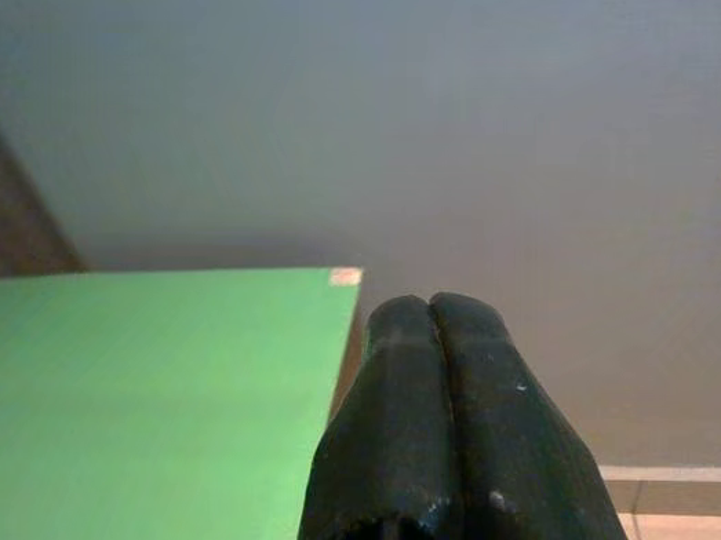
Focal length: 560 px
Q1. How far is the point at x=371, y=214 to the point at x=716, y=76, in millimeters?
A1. 306 mm

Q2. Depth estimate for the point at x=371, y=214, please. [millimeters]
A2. 544 mm

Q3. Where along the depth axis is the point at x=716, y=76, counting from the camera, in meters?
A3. 0.420 m

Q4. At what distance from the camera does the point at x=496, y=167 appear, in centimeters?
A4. 49.8 cm

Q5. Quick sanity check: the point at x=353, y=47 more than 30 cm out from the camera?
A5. yep

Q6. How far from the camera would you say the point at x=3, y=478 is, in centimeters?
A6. 39.9 cm

